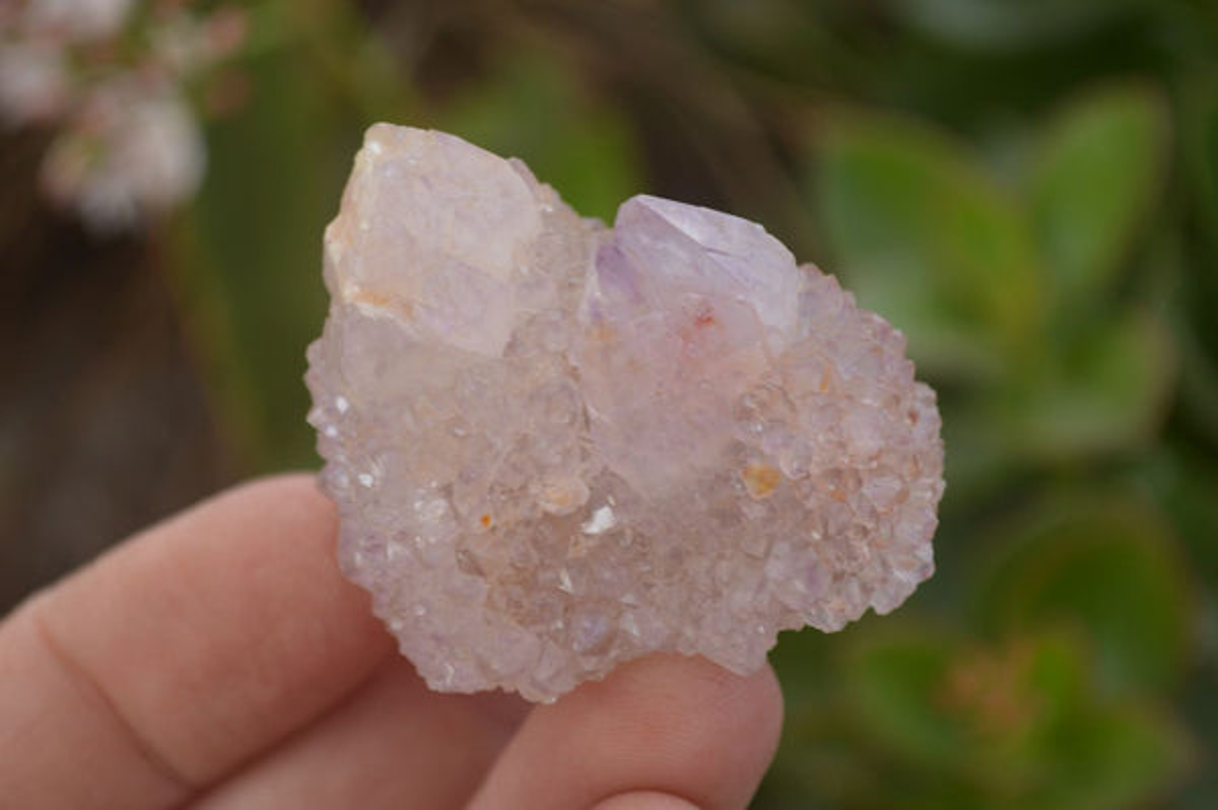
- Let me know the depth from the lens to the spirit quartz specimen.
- 17.4 centimetres
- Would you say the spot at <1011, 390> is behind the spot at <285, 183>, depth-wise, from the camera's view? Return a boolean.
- False
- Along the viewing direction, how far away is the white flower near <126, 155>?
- 24.3 centimetres
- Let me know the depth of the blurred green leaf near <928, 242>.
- 25.3 centimetres
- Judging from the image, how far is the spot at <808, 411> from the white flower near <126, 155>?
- 10.0 centimetres
